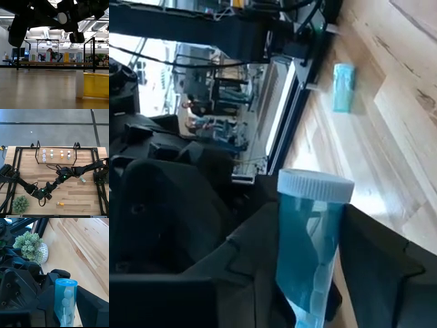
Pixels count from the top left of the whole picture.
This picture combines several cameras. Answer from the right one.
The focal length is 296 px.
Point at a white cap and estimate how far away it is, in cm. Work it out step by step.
Position in the image: (316, 186)
Edge pixels: (277, 180), (352, 191)
Size in pixels = √((352 − 277)² + (191 − 180)²) = 76 px
True size ≈ 2.5 cm
Depth = focal length × true size ÷ size in pixels = 296 × 2.5 ÷ 76 = 9.7 cm
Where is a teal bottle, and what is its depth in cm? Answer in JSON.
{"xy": [311, 238], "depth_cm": 9.8}
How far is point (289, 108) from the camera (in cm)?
64.4
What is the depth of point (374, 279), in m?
0.07
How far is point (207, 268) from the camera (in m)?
0.06
